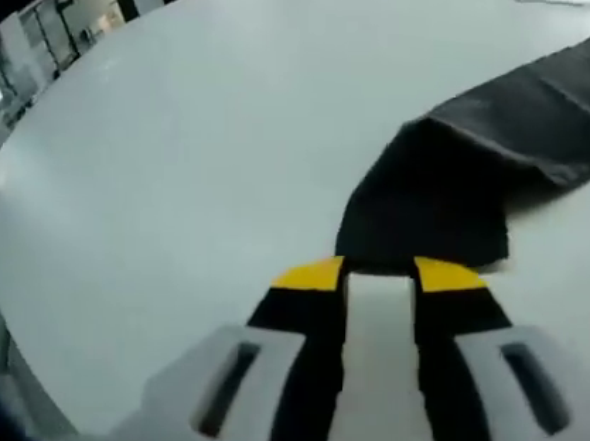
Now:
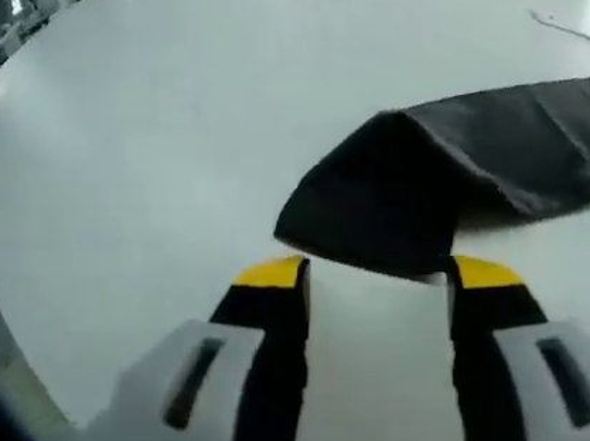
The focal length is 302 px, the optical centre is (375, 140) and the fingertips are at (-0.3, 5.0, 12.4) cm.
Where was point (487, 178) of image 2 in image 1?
[526, 162]
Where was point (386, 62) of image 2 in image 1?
[384, 75]
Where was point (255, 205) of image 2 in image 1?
[300, 239]
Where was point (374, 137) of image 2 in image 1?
[407, 147]
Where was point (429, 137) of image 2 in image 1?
[461, 136]
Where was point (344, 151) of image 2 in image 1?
[384, 167]
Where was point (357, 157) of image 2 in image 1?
[397, 170]
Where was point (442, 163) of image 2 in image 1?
[480, 157]
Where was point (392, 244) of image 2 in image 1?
[446, 245]
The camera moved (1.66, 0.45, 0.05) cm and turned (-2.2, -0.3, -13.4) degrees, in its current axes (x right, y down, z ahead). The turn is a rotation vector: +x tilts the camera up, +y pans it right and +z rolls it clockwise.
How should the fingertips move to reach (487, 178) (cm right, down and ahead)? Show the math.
In image 1: (526, 162)
Lens distortion: too large to triangulate
Depth ≈ 16.9 cm
Right of the camera ≈ 6.6 cm
Down from the camera ≈ 2.3 cm
From the fingertips = (right, down, depth) − fingertips = (6.6, 2.3, 16.9) − (-0.3, 5.0, 12.4) = (6.9, -2.7, 4.5) cm
Between the fingers? no
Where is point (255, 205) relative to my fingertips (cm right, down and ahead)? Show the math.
In image 1: (300, 239)
Lens distortion: too large to triangulate
Depth ≈ 15.9 cm
Right of the camera ≈ -6.8 cm
Down from the camera ≈ 3.7 cm
From the fingertips = (right, down, depth) − fingertips = (-6.8, 3.7, 15.9) − (-0.3, 5.0, 12.4) = (-6.5, -1.3, 3.5) cm
Between the fingers? no
